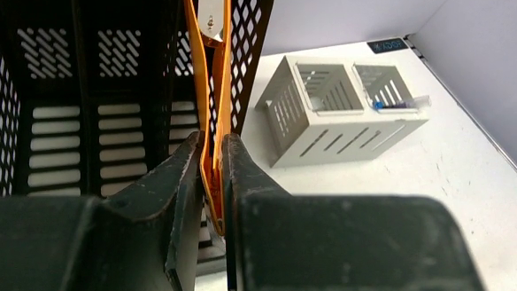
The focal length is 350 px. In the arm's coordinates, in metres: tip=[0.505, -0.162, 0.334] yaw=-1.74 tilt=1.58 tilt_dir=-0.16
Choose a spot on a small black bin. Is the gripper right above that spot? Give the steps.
Small black bin: at (98, 81)
Going straight down, the gripper lands at: (150, 290)
Offset right in the image ≈ -0.109 m
Offset up in the image ≈ 0.232 m
Image right, in the arm's axes = (cos(yaw), sin(yaw)) = (cos(-1.74), sin(-1.74)) = (-0.168, -0.986)
Image up, in the arm's axes = (-sin(yaw), cos(yaw)) = (0.986, -0.168)
Move = offset right · image right + offset up · image up = -0.109 · (-0.168, -0.986) + 0.232 · (0.986, -0.168) = (0.247, 0.068) m
New position = tip + move = (0.505, -0.162) + (0.247, 0.068) = (0.752, -0.094) m
Distance to move = √(0.247² + 0.068²) = 0.256 m
Lined up (within 0.02 m)? 0.256 ≥ 0.02, so no
